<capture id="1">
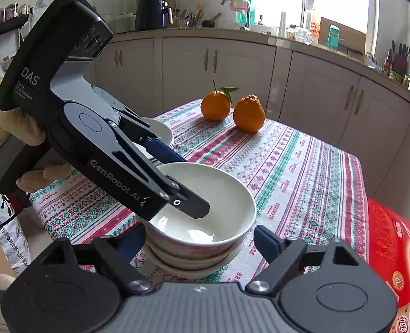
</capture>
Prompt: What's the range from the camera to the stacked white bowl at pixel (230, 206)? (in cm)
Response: About 19.0 centimeters.

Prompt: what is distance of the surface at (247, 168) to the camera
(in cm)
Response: About 38.7 centimeters.

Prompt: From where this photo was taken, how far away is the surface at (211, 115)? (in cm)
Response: About 53.3 centimeters.

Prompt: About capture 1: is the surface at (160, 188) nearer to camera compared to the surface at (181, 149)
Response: Yes.

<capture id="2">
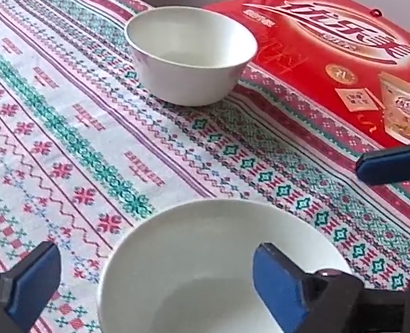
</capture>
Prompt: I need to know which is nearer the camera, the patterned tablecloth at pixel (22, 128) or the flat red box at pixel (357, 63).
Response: The patterned tablecloth.

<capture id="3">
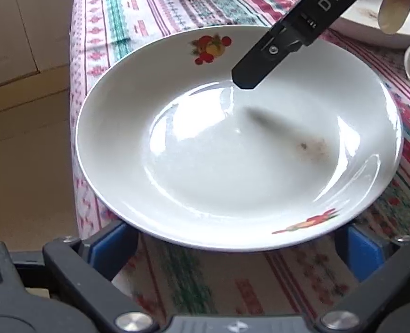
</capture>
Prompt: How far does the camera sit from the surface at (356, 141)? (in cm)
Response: About 18.5 centimeters.

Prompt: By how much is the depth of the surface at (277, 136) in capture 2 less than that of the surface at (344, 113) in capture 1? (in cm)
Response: 50.2 centimeters.

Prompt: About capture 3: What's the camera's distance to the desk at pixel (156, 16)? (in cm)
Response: About 35.2 centimeters.

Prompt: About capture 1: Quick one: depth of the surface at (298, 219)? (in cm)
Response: About 29.0 centimeters.

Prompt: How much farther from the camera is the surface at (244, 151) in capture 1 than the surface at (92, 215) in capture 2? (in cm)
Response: 15.6 centimeters.

